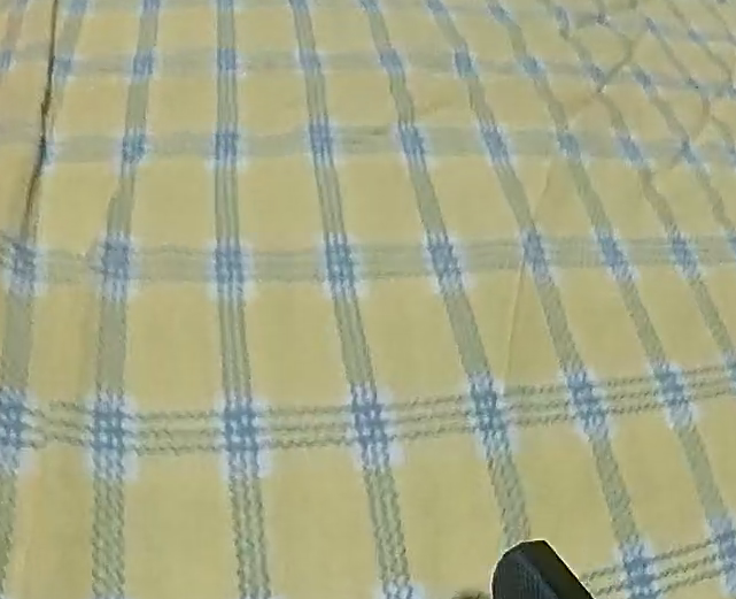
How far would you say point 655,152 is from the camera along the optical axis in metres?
0.242

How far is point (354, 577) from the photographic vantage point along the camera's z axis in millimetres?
136

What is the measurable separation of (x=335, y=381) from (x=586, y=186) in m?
0.113

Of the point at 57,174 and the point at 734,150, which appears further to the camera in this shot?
the point at 734,150

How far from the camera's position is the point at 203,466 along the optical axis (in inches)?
5.66

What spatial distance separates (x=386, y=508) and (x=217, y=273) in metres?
0.072

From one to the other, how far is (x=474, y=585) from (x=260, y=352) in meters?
0.072

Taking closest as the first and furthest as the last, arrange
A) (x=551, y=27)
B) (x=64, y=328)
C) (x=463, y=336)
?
(x=64, y=328) < (x=463, y=336) < (x=551, y=27)

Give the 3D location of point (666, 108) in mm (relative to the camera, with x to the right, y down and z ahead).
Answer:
(124, -76, 262)

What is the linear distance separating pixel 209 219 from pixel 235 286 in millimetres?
24

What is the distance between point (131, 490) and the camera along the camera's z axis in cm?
13.7

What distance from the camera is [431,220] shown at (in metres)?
0.200

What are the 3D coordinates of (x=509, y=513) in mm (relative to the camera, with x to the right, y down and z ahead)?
(33, 46, 151)

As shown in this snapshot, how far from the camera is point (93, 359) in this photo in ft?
0.502

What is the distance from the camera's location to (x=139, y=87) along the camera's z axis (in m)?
0.216

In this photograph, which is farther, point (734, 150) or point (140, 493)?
point (734, 150)

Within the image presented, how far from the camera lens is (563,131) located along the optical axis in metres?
0.237

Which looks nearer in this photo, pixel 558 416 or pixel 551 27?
pixel 558 416

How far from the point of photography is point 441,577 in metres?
0.139

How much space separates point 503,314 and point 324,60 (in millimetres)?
115

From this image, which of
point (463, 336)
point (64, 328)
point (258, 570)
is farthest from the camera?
point (463, 336)

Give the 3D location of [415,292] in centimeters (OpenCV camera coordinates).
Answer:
(1.2, -0.2, 18.3)

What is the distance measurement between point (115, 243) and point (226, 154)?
0.046 m
